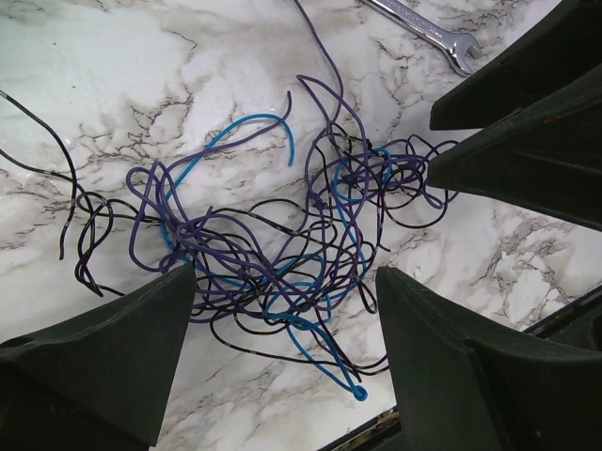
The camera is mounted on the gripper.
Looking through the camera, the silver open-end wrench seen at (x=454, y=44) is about 26 cm away.
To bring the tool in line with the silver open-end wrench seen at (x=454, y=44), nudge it right.
